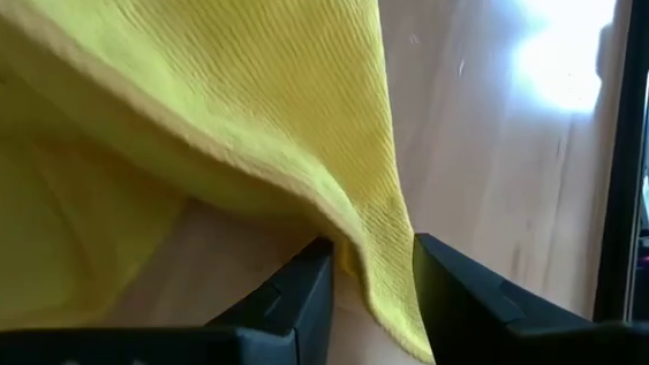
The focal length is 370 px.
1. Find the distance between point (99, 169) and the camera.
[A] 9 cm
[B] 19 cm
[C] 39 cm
[A]
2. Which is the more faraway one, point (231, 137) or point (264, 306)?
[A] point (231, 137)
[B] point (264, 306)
[A]
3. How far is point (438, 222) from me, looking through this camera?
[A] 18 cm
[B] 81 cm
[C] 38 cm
[A]
